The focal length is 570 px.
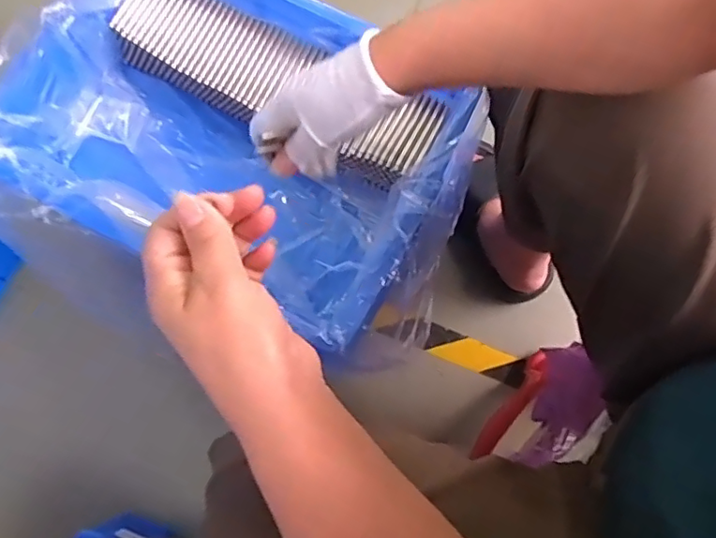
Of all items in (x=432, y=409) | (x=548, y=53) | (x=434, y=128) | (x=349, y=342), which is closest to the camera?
(x=548, y=53)

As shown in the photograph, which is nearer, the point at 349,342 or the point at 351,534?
the point at 351,534

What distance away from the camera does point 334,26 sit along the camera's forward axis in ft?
1.864

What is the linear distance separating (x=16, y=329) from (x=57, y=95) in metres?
0.578

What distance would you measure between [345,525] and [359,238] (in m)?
0.383

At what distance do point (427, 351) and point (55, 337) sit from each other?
676 mm

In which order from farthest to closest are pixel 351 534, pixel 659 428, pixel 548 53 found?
1. pixel 548 53
2. pixel 659 428
3. pixel 351 534

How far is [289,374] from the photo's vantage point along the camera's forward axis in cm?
26.9

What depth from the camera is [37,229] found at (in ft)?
1.698

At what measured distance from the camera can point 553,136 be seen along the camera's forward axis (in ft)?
1.407

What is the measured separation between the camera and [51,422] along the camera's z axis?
35.48 inches

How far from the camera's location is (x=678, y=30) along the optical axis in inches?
12.59

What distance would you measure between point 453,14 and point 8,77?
0.432 m

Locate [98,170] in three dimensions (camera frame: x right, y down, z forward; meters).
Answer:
(-0.281, -0.108, 0.618)

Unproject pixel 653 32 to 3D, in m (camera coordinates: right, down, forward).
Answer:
(0.173, -0.139, 0.325)

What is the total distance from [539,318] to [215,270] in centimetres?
60.2

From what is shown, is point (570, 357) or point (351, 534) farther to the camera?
point (570, 357)

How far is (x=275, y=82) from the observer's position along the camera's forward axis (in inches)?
23.47

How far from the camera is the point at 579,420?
56.2 centimetres

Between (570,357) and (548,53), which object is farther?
(570,357)

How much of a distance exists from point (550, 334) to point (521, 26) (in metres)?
0.526

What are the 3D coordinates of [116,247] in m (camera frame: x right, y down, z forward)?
(-0.222, -0.020, 0.525)

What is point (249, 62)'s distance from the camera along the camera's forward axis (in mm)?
603
